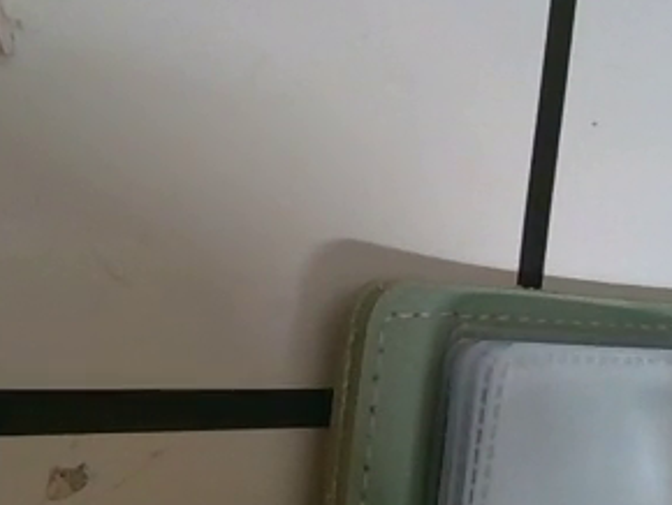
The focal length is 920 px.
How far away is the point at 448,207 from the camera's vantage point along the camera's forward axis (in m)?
0.10

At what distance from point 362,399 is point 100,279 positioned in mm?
27

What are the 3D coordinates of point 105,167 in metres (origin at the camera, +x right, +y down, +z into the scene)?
(-0.020, -0.007, 0.080)

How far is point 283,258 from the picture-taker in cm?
8.9

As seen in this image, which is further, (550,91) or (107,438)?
(550,91)

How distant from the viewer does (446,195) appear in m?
0.10

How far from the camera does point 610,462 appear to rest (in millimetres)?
100

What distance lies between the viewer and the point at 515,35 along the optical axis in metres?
0.10

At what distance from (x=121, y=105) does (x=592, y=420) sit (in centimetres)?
5.8

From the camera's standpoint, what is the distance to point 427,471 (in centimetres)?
9.0

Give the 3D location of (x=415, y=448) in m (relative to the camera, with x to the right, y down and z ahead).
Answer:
(0.008, 0.019, 0.090)

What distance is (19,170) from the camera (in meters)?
0.08

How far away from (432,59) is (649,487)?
0.179 ft

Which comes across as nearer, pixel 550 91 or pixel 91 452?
pixel 91 452

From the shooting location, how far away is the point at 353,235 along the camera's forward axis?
93mm

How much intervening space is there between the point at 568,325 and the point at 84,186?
53 mm

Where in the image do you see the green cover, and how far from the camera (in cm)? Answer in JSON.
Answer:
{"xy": [388, 392], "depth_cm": 8.8}
